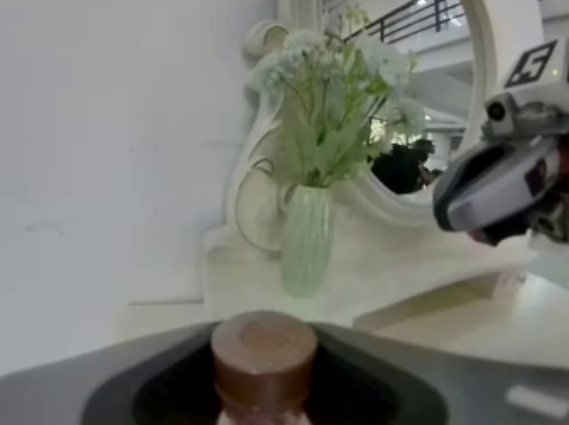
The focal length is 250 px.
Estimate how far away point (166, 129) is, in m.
0.317
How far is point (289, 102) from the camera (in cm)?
26.2
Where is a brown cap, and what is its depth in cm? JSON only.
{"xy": [264, 365], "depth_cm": 7.6}
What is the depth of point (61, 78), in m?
0.270
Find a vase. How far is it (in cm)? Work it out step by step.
Position in the image: (308, 242)
Endpoints: (283, 239), (331, 244)
Span in the image = √((331 − 283)² + (244 − 239)²) = 48 px
True span ≈ 5.4 cm
Distance = focal length × true span ÷ span in the image = 250 × 5.4 ÷ 48 = 28.1 cm
